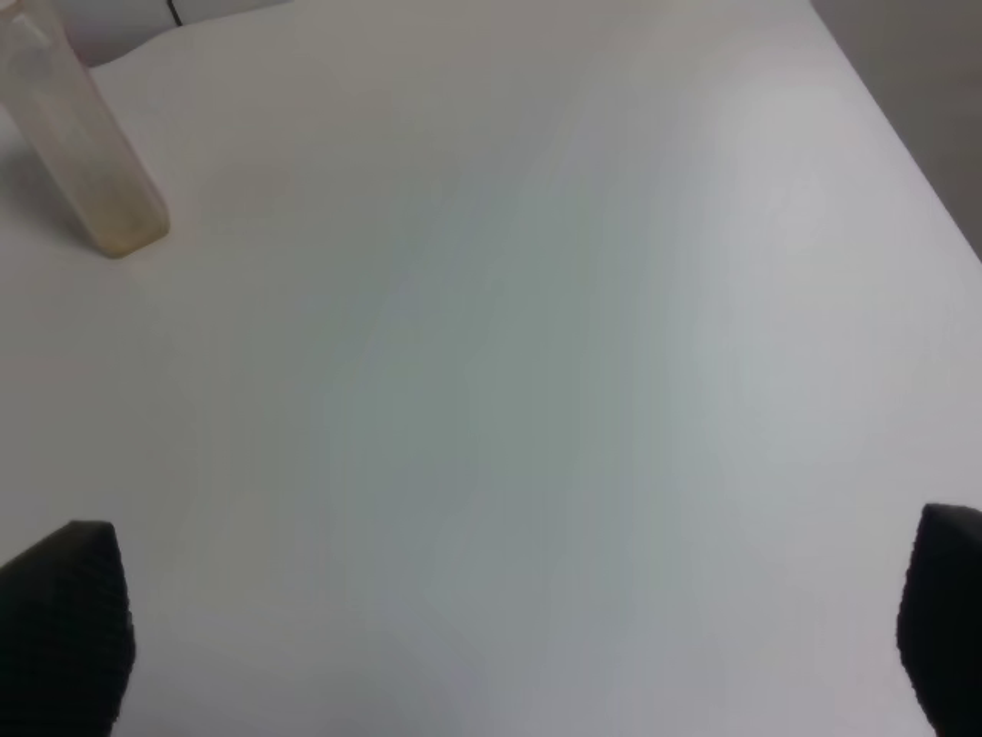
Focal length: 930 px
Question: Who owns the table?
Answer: Can't tell from the photo.

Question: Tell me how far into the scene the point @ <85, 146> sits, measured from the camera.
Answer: 0.486 m

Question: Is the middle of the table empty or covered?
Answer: The middle of the table is empty.

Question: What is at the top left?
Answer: It is a long, pale, beige block-like object.

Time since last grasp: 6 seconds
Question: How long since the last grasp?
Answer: The last grasp was 6 seconds ago.

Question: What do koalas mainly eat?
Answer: Koalas mainly eat eucalyptus leaves.

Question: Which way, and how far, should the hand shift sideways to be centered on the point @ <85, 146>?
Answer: left by 0.201 m

